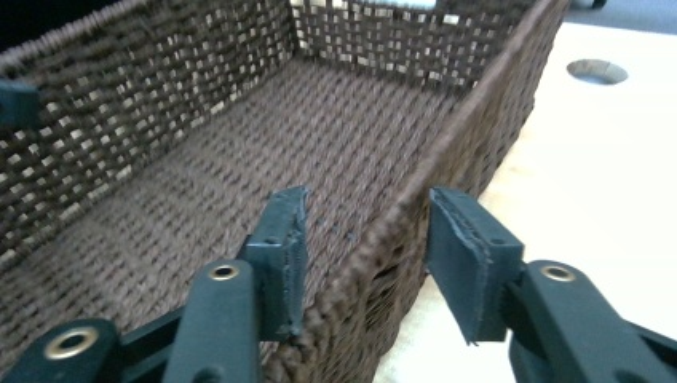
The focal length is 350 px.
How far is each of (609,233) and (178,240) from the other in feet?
0.905

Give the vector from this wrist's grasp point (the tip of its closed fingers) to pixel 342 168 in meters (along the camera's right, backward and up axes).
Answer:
(-0.005, -0.139, 0.023)

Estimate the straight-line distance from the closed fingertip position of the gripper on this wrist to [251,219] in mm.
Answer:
140

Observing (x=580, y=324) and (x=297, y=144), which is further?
(x=297, y=144)

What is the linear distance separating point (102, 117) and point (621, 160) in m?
0.378

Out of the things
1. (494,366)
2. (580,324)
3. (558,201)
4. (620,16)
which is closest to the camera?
(580,324)

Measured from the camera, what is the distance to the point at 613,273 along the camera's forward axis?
0.197 m

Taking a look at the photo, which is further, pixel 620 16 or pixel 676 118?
pixel 620 16

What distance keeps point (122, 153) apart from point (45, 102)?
0.189 ft

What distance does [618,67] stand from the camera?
32.0 cm

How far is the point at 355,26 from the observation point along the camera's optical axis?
309 mm

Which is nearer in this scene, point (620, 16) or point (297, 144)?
point (297, 144)

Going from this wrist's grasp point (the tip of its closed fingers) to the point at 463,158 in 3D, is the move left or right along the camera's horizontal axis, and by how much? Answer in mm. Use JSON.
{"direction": "right", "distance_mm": 43}

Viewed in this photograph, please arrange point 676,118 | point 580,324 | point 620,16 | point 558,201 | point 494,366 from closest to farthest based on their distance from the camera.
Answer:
1. point 580,324
2. point 494,366
3. point 558,201
4. point 676,118
5. point 620,16

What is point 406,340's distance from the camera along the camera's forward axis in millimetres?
189

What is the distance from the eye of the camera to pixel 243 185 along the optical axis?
0.839 ft

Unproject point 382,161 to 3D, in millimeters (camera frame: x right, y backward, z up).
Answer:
(32, -251, 21)

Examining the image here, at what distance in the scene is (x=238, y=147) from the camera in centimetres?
28.5

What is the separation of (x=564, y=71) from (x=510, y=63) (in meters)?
0.224

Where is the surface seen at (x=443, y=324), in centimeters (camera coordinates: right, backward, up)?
(5.8, -19.2, -7.4)

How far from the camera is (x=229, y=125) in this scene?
1.006 feet

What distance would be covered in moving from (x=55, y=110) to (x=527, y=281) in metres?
0.286

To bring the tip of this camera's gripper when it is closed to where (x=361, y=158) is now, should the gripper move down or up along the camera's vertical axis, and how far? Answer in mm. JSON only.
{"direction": "up", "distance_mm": 30}

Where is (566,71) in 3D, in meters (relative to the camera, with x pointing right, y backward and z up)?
(0.216, -0.326, 0.114)

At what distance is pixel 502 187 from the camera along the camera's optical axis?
247 mm

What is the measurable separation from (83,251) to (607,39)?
50.4 centimetres

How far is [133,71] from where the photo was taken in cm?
25.6
